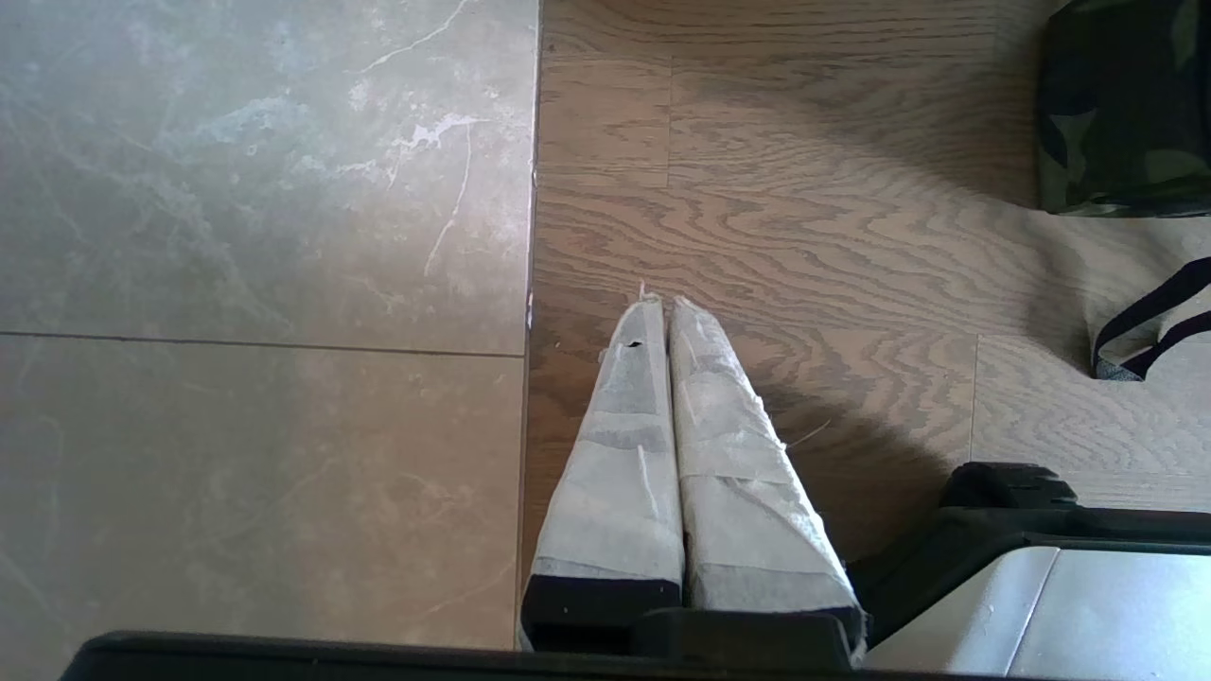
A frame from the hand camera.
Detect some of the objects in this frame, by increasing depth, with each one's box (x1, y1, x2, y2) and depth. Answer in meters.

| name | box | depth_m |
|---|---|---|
| camouflage fabric bag | [1036, 0, 1211, 217] | 0.474 |
| black strap | [1092, 257, 1211, 381] | 0.591 |

